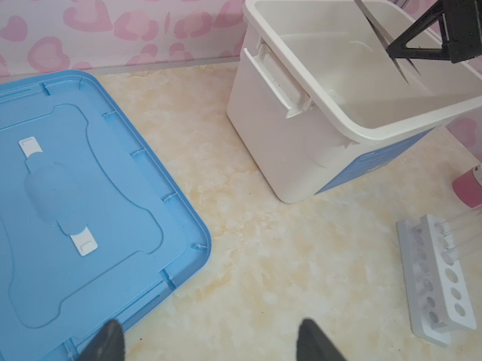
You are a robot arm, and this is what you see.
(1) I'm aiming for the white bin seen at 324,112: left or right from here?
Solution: For alignment with the white bin, the direction of travel is right.
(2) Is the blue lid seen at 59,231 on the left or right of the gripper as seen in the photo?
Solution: To line up with the blue lid seen at 59,231, the gripper must shift left.
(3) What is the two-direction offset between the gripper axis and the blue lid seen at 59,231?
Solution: The sideways and vertical offset from the gripper's axis to the blue lid seen at 59,231 is 158mm left and 120mm down.
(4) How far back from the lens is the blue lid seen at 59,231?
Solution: The camera sees the blue lid seen at 59,231 at a depth of 328mm.
